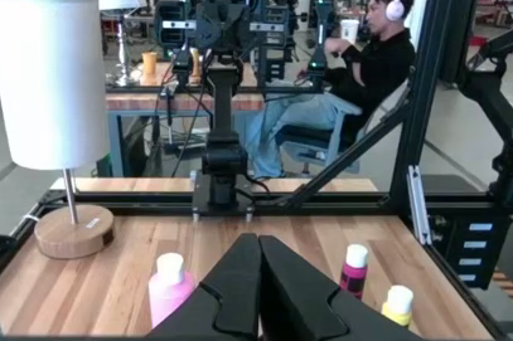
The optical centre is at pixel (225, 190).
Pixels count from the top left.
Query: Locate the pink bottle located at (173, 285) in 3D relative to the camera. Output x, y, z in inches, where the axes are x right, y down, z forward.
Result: (-2.1, 3.9, 16.5)
